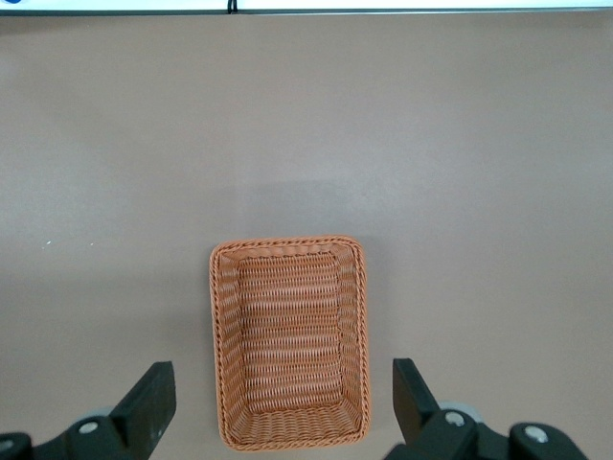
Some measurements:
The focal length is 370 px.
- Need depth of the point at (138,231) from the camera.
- approx. 63.8 centimetres
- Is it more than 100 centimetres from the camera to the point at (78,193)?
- nope
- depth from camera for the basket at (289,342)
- approx. 64.8 centimetres
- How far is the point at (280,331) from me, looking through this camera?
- approx. 64.7 centimetres
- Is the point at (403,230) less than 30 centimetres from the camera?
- nope
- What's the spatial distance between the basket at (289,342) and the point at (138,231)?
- approx. 32.5 centimetres
